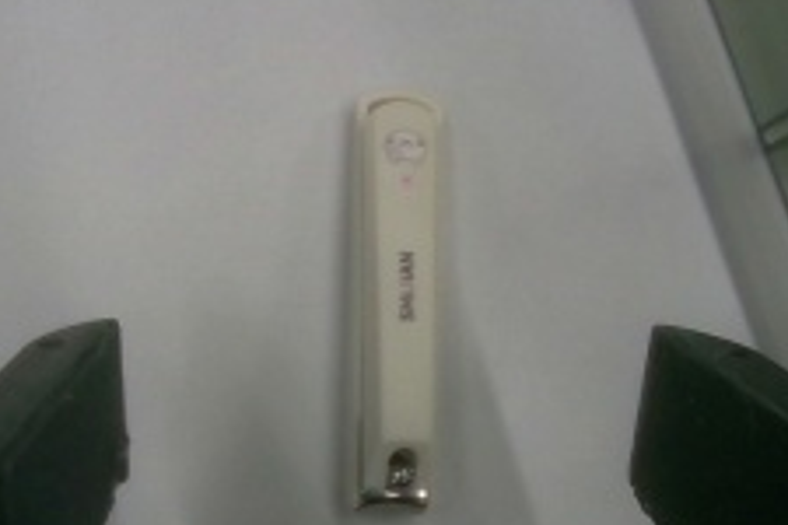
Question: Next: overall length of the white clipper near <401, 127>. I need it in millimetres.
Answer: Roughly 69 mm

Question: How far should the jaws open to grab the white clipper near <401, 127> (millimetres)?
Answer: Roughly 13 mm

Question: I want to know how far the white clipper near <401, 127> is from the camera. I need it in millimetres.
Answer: Roughly 130 mm

